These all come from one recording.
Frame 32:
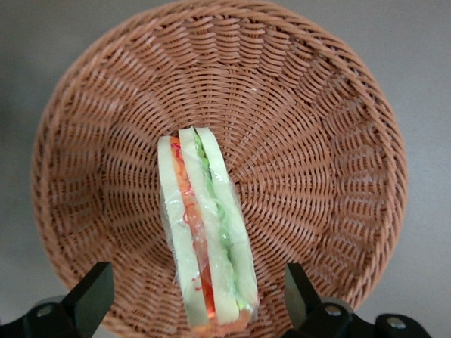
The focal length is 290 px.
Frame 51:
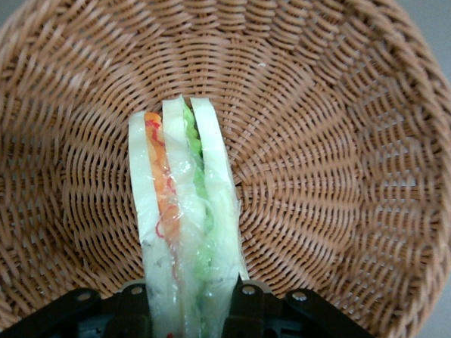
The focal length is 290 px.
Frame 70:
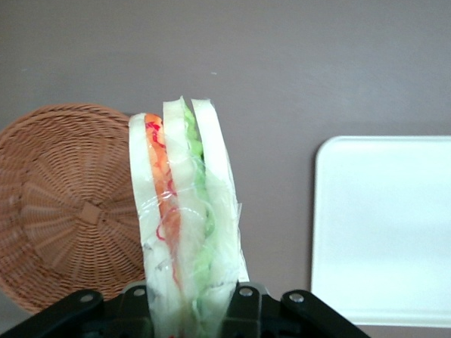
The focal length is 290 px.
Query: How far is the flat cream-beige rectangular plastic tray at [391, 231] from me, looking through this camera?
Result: 40.4 centimeters
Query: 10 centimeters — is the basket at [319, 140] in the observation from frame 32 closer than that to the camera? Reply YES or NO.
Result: NO
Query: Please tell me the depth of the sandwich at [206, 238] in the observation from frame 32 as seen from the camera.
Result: 18.9 centimeters
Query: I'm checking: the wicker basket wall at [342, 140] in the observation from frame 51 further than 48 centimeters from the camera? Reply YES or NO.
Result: NO
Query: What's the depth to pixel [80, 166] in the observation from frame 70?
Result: 40.0 centimeters
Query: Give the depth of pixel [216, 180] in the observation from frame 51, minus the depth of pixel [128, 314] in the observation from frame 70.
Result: 5.1 centimeters
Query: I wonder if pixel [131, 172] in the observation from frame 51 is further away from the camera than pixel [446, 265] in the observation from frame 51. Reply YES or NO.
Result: NO
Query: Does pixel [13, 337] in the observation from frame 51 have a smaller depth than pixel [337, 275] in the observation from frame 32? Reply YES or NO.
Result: YES
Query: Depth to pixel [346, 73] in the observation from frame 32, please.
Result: 21.4 centimeters
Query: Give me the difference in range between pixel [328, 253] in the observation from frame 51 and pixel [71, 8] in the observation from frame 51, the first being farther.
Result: 4.8 centimeters
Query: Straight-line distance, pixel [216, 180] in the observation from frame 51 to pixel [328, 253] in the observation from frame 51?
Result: 11.3 centimeters
